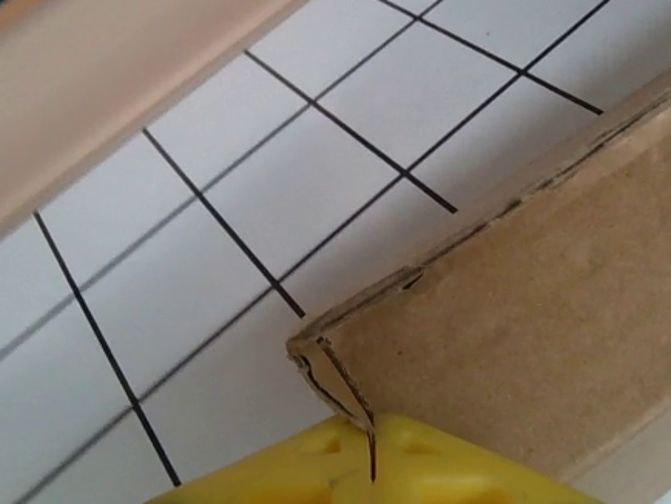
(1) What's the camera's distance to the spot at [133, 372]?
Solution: about 35.1 cm
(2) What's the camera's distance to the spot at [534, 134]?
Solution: about 34.2 cm
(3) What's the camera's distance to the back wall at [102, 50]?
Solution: about 45.6 cm
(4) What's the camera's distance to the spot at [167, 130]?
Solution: about 45.7 cm
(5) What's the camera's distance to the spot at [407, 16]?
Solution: about 43.4 cm
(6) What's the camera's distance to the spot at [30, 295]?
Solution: about 41.2 cm
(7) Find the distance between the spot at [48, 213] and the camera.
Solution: about 45.1 cm
